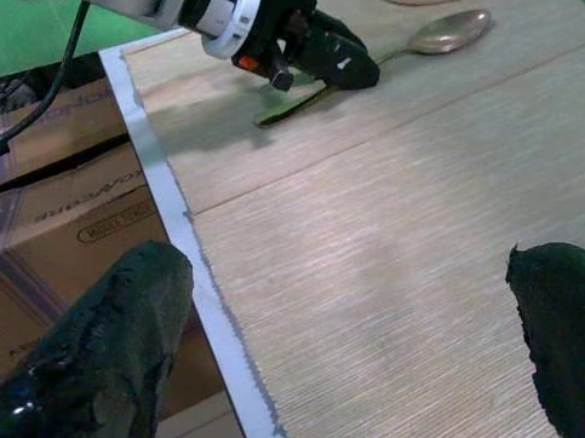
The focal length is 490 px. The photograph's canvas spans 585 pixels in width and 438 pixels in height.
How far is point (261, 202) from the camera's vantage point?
0.27 meters

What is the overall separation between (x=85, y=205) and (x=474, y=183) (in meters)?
0.48

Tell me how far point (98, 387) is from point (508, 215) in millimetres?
211

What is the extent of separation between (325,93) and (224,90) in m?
0.08

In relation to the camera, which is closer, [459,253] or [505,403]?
[505,403]

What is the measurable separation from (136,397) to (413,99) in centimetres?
28.1

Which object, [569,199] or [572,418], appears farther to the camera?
[569,199]

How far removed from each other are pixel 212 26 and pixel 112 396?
0.812 ft

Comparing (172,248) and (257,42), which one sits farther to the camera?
(257,42)

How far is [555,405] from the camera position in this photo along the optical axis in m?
0.08

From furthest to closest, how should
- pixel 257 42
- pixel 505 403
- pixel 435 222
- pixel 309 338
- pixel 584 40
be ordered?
pixel 584 40 → pixel 257 42 → pixel 435 222 → pixel 309 338 → pixel 505 403

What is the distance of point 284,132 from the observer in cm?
31.8

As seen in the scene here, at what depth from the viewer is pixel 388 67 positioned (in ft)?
1.13

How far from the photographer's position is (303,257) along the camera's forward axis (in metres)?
0.24

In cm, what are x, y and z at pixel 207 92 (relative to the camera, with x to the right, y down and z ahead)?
(-6.3, -9.5, 37.2)

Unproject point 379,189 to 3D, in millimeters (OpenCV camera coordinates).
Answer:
(47, -16, 261)

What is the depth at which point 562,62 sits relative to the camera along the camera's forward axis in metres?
0.30

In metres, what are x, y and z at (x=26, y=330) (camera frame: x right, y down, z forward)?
(-0.359, 0.152, 0.676)

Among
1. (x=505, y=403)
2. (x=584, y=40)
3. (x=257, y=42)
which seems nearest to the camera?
(x=505, y=403)

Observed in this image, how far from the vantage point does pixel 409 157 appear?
0.27 m

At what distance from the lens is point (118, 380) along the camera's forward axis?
67 millimetres

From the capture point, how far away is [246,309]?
0.737ft

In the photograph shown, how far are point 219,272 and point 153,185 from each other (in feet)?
0.32
